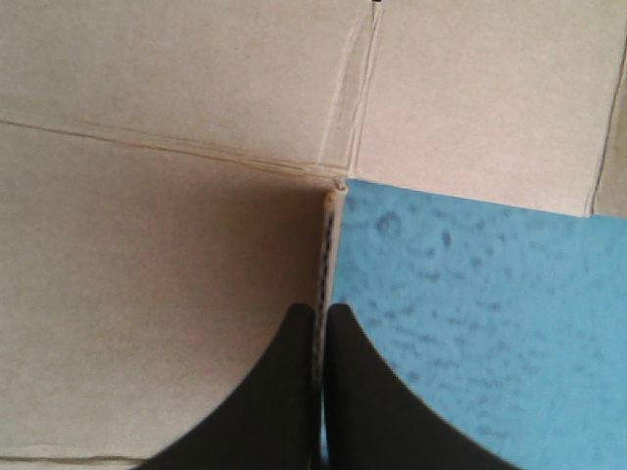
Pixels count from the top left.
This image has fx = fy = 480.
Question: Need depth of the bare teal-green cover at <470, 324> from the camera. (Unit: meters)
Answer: 0.193

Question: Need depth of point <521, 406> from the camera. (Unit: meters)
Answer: 0.206

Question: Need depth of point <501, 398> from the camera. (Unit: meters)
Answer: 0.202

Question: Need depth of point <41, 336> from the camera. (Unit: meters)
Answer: 0.149

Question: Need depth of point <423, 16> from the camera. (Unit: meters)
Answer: 0.169

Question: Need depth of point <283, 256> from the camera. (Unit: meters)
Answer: 0.166

